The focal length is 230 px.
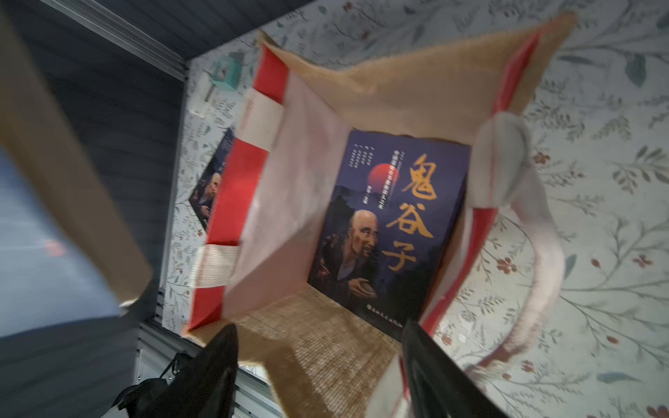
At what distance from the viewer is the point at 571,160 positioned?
268 mm

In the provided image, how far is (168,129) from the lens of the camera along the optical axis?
0.702 meters

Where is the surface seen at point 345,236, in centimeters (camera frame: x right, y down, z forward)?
(2.8, 3.7, 30.1)

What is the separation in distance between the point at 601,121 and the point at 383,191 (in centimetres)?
24.8

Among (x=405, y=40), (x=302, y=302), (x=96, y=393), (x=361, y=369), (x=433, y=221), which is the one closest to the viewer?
(x=361, y=369)

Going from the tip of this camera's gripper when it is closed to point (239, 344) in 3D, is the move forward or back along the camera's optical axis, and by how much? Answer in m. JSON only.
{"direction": "forward", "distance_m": 0.091}

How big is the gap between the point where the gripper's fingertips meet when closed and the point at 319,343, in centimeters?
13.2

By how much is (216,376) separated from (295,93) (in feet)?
0.643

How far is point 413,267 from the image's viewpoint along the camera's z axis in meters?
0.255

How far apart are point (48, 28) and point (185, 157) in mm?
333

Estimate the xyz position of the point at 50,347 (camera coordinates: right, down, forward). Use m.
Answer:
(-0.602, 0.293, 0.516)

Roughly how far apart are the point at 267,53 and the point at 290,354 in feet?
0.712

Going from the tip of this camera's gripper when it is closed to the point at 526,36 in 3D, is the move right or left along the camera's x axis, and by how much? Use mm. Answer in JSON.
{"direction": "right", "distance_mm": 89}

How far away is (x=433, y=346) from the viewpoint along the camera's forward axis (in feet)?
0.255

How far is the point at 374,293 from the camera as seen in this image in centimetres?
27.5

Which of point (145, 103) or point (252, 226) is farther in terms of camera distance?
point (145, 103)

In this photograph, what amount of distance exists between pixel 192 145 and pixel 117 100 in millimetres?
201

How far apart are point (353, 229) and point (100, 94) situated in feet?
2.272

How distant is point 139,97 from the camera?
2.082 ft

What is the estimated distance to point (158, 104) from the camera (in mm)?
676

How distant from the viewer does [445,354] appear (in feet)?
0.246

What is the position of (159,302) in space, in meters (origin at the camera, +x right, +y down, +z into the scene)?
(-0.466, 0.258, 0.666)

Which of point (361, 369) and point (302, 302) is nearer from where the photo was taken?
point (361, 369)

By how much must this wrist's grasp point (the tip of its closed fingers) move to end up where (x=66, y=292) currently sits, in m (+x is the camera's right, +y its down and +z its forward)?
(-0.118, -0.014, 0.011)

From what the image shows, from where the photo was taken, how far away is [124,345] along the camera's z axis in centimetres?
63.0

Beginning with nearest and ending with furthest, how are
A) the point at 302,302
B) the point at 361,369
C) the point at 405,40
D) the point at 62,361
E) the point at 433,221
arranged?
the point at 361,369 → the point at 433,221 → the point at 302,302 → the point at 405,40 → the point at 62,361

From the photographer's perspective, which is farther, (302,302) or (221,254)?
(302,302)
